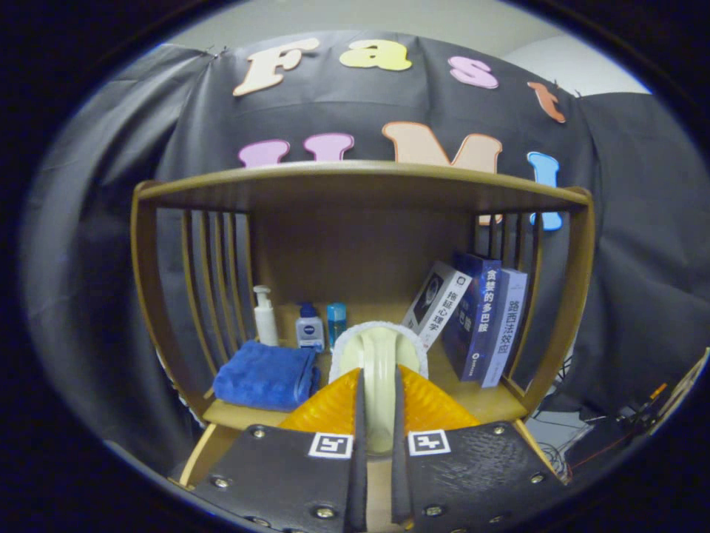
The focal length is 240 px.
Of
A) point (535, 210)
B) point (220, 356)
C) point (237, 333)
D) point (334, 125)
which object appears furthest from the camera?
point (334, 125)

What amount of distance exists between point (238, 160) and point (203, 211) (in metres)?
0.29

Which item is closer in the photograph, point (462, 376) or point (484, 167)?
point (462, 376)

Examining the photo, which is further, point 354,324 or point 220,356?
point 354,324

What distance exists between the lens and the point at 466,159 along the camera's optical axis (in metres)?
0.52

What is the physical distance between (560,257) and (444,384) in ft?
2.14

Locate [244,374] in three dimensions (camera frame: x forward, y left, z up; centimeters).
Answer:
(33.1, 18.7, -19.9)

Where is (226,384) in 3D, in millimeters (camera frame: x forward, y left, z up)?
(303, 211, -210)

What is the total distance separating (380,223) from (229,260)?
340 mm

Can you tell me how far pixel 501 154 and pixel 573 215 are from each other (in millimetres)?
453

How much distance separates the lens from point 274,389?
30.9cm

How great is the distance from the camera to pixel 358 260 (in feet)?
1.83

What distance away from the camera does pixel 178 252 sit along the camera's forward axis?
1.782 feet

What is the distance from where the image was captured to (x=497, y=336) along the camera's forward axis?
331mm

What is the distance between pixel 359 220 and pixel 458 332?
0.35 meters

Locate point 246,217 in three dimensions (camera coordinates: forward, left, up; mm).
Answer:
(505, 249, 129)

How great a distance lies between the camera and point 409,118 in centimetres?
50.5

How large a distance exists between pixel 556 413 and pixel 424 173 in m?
1.54

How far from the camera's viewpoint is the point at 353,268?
561 millimetres

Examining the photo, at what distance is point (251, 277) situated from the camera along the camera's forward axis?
1.746 ft

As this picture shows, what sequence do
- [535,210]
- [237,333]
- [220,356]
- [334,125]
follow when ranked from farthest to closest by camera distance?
1. [334,125]
2. [237,333]
3. [220,356]
4. [535,210]

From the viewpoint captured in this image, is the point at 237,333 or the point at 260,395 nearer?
the point at 260,395

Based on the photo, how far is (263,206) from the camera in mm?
426
